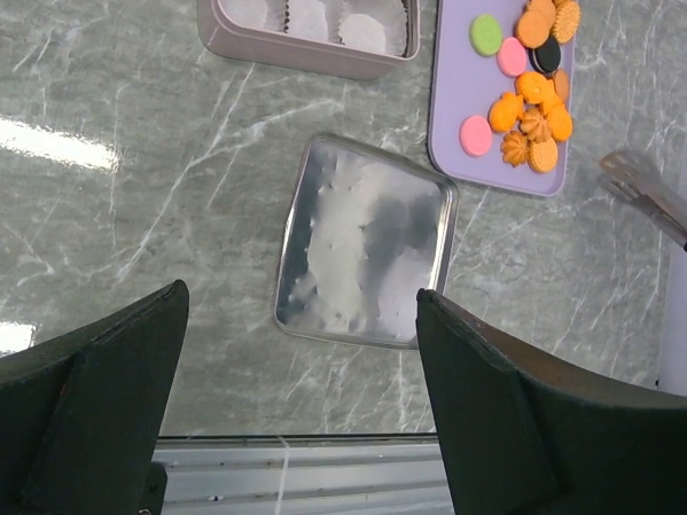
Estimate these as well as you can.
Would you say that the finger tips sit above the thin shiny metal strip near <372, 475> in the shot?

yep

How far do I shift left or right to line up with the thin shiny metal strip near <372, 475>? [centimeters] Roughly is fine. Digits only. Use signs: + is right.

6

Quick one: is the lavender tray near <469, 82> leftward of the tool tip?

nope

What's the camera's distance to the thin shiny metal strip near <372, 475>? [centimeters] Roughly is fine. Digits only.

45

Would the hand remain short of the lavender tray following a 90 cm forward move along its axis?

nope

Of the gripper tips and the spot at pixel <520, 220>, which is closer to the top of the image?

the spot at pixel <520, 220>

